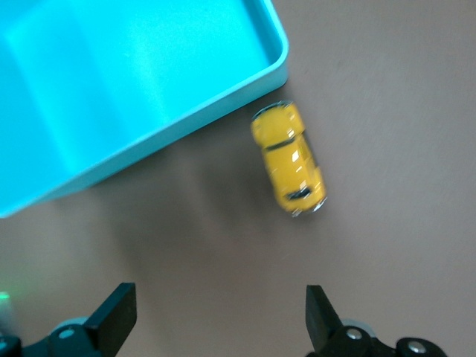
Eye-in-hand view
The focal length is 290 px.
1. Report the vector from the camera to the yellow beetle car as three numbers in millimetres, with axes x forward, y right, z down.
(251, 33, -47)
